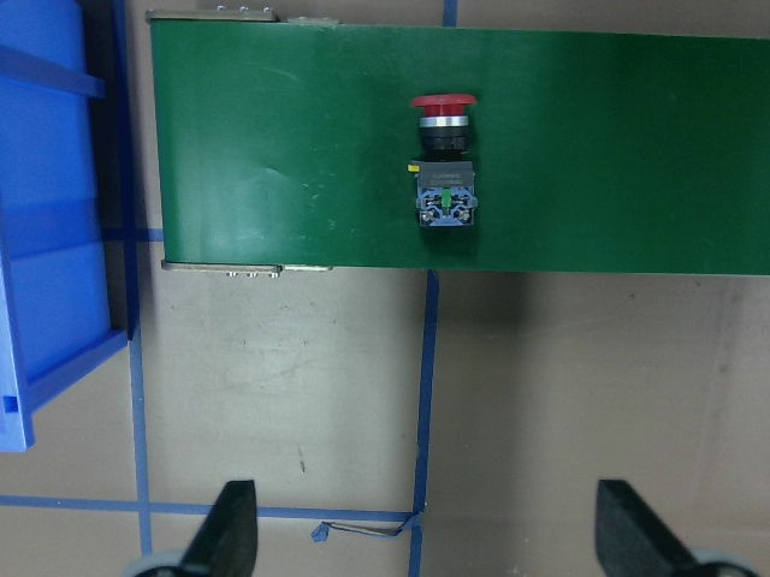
The forward distance from the fingertips along the tool axis to the red-capped button @ [437, 105] is 20.1 centimetres.
Measured in the wrist cam image, the red-capped button @ [437, 105]'s vertical distance from the end effector's aim line is 15.0 centimetres up.
To bring the tool in line with the red-capped button @ [437, 105], nudge it right.
